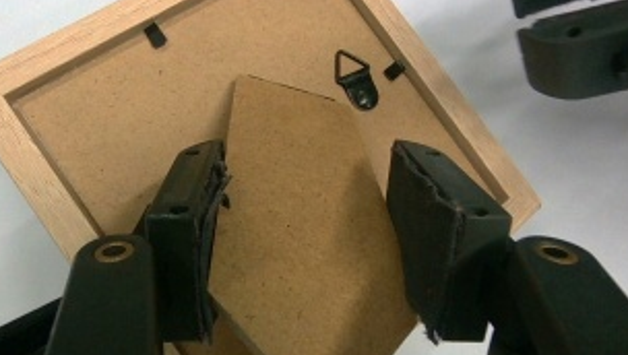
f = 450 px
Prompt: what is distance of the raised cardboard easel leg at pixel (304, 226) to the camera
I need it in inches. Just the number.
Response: 3.5

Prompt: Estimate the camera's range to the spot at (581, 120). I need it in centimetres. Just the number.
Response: 19.6

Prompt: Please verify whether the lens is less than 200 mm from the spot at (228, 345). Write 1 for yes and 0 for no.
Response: 1

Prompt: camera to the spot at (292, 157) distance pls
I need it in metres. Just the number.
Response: 0.098

